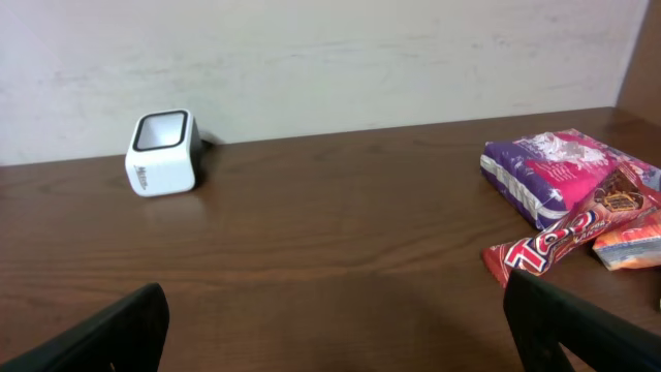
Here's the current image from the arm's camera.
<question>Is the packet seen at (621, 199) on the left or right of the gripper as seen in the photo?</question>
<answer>Right</answer>
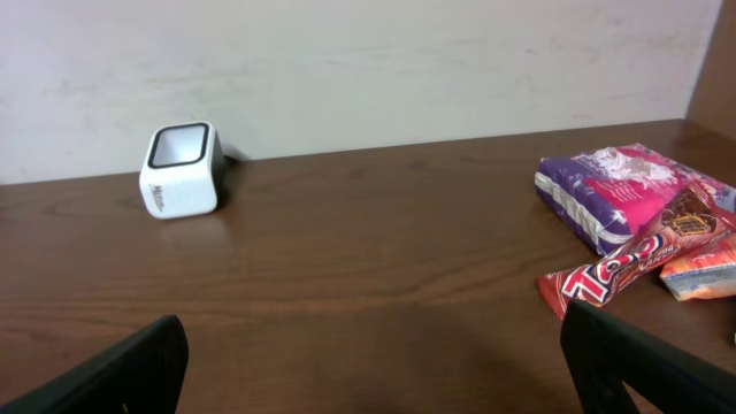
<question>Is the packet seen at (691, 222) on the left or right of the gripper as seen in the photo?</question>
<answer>Right</answer>
